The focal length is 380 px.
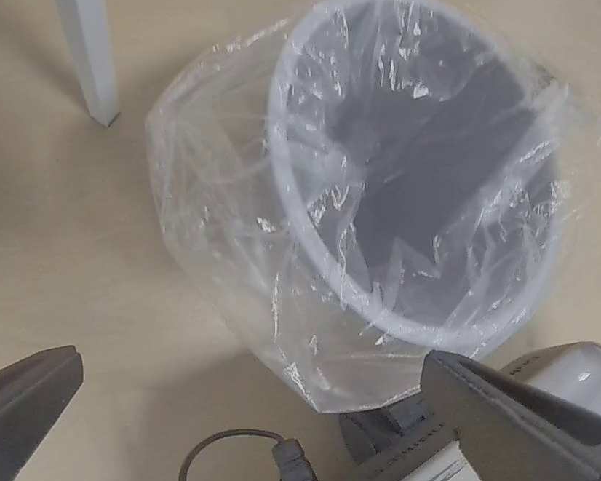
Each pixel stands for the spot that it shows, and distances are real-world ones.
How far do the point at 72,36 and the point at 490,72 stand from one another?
1.048 ft

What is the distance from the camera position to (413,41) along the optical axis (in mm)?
249

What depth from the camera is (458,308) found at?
21.1 centimetres

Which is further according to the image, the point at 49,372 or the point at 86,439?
the point at 86,439

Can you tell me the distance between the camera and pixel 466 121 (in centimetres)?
28.8

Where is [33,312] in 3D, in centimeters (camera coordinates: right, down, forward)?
(-26.3, 8.2, 32.2)

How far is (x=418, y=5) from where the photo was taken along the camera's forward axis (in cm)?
23.5

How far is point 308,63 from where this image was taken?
0.650 feet

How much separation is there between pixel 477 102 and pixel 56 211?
16.04 inches

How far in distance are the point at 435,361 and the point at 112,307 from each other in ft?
1.122

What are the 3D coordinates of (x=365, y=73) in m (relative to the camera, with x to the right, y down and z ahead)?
(0.049, -0.116, 0.251)

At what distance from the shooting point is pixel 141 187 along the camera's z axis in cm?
37.4

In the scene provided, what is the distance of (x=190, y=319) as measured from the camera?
0.383m

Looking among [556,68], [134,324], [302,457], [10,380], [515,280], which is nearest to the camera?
[10,380]

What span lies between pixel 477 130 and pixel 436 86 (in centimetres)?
4.9

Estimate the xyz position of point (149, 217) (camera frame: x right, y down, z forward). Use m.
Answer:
(-0.158, -0.022, 0.376)

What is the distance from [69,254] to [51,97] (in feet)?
0.588

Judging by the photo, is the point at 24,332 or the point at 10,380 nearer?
the point at 10,380

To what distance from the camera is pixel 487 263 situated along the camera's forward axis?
9.08 inches

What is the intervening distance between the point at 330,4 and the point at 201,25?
0.961 ft

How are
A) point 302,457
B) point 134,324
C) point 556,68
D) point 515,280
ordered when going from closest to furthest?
1. point 515,280
2. point 302,457
3. point 134,324
4. point 556,68

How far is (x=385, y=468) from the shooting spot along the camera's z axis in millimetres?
242

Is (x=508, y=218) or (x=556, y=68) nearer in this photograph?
(x=508, y=218)
